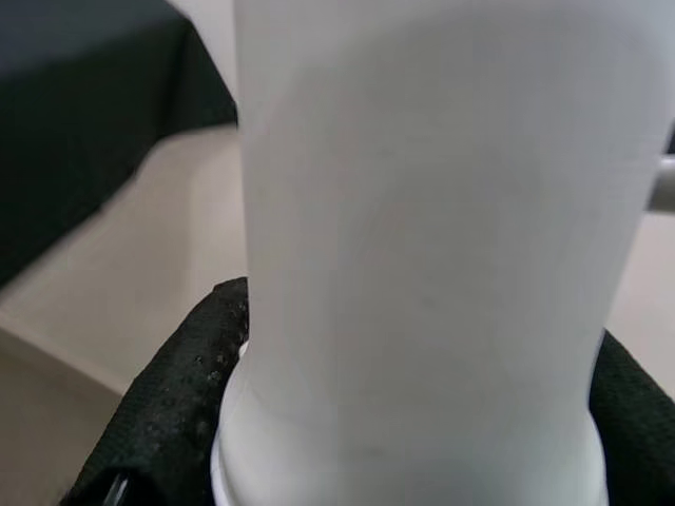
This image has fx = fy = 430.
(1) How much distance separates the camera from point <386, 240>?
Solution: Roughly 5.6 cm from the viewpoint.
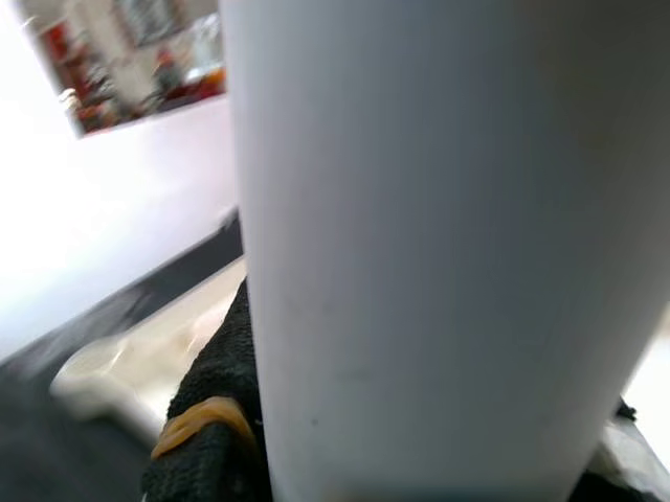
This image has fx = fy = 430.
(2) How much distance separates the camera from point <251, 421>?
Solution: Roughly 6.9 cm from the viewpoint.
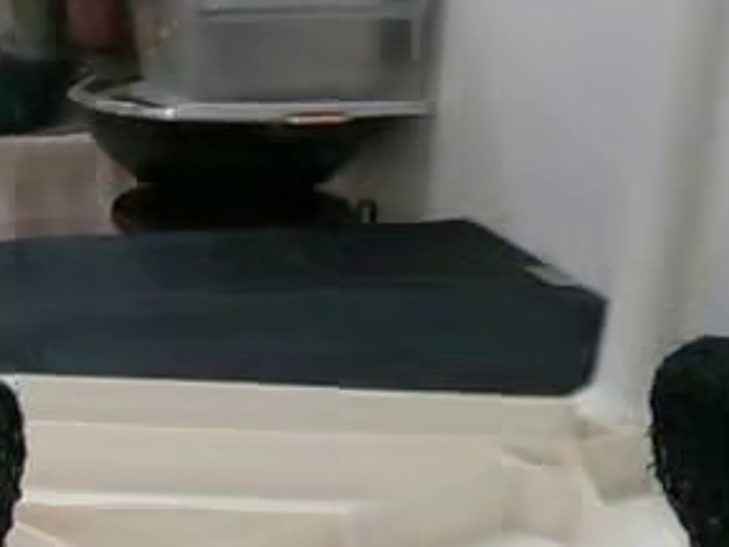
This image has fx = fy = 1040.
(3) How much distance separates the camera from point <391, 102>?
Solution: Roughly 94.9 cm from the viewpoint.
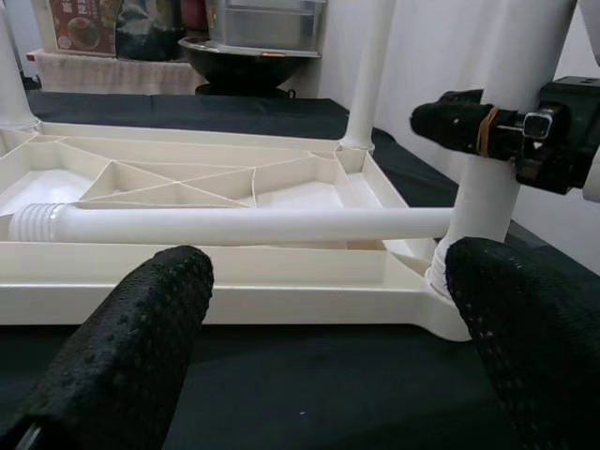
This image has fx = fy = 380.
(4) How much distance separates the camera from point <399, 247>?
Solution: Roughly 32.0 cm from the viewpoint.
